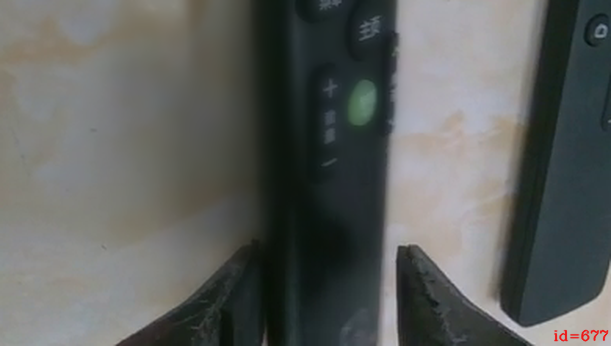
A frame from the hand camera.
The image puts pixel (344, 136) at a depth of 13 cm.
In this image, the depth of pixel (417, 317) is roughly 12 cm.
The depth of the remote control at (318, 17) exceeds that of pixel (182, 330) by 2 cm.
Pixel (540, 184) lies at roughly 18 cm from the camera.
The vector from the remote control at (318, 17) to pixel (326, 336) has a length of 7 cm.
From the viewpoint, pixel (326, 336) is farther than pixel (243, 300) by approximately 3 cm.
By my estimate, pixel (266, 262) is 14 cm from the camera.
